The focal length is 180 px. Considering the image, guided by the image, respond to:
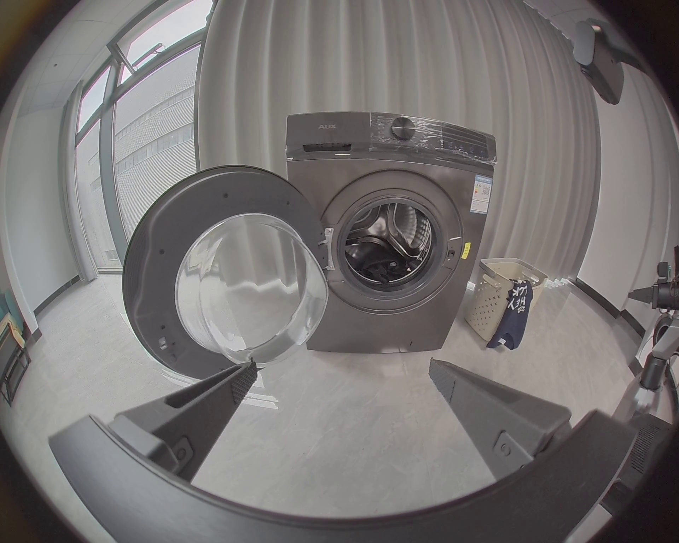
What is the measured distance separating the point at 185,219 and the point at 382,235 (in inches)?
28.12

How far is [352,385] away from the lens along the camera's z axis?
604 millimetres

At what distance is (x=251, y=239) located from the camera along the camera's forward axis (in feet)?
0.977

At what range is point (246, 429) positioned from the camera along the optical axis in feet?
1.411

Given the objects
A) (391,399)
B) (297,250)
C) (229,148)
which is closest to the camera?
(297,250)

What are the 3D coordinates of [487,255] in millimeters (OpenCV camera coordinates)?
(1028, -109, 1055)

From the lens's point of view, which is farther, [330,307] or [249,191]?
[330,307]

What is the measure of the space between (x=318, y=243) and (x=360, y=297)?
24.9 centimetres

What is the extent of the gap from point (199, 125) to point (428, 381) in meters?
1.694

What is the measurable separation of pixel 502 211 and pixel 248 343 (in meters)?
1.472

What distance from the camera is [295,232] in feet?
1.271

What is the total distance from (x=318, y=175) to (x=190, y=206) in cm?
31.5

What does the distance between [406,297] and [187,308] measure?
0.588 metres

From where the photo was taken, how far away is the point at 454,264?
527 mm

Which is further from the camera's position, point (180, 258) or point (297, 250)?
point (297, 250)

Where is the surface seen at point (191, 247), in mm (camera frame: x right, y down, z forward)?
(-224, -36, 230)

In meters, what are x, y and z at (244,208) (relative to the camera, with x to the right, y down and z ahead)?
(-0.162, -0.107, 0.282)

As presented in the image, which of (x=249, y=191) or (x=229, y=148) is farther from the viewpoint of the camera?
(x=229, y=148)

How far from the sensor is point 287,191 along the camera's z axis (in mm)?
340

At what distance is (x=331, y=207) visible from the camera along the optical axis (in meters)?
0.478

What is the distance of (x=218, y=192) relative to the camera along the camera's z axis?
9.37 inches

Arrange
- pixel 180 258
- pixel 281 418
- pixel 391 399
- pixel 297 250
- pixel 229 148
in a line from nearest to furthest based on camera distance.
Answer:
pixel 180 258
pixel 297 250
pixel 281 418
pixel 391 399
pixel 229 148

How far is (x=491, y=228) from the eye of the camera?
990mm
